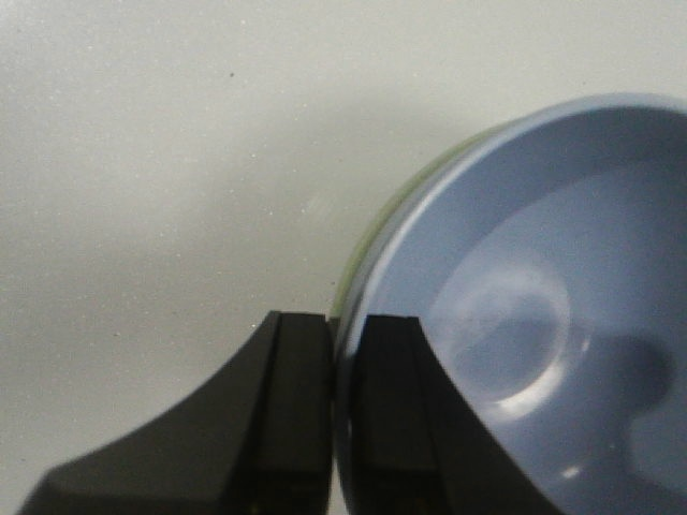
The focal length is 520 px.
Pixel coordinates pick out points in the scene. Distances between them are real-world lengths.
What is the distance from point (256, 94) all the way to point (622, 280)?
5.26 inches

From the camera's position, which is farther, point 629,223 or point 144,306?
point 144,306

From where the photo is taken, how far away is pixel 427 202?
12.5 centimetres

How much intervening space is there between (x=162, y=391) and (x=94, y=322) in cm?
3.3

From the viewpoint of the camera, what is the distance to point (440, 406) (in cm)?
8.4

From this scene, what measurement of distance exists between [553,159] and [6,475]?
0.201 m

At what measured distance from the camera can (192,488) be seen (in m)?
0.058

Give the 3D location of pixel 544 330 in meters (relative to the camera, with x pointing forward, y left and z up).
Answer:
(0.173, -0.065, -0.032)

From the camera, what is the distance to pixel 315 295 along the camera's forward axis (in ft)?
0.623

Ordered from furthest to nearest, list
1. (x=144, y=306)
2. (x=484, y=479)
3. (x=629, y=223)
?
(x=144, y=306)
(x=629, y=223)
(x=484, y=479)

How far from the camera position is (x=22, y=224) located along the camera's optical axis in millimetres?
171

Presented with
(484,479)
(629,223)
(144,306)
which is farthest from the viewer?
(144,306)

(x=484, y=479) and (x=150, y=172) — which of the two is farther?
(x=150, y=172)

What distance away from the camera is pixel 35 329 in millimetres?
175

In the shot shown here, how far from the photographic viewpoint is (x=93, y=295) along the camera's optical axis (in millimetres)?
177

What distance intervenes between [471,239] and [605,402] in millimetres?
70

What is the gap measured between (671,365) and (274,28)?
168mm

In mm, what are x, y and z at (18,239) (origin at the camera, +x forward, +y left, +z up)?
(172, 105, -2)

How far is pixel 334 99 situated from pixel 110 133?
0.075 m

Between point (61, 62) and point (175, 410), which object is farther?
point (61, 62)

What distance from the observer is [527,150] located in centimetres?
13.6

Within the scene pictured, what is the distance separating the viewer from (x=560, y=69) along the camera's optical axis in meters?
0.196

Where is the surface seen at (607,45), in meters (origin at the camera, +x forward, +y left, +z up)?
(0.198, -0.098, 0.070)
